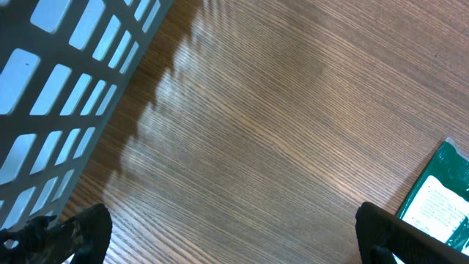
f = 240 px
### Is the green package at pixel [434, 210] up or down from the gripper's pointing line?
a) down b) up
a

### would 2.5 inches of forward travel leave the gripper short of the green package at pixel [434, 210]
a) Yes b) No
a

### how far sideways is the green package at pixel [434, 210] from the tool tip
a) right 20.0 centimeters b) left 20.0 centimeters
a

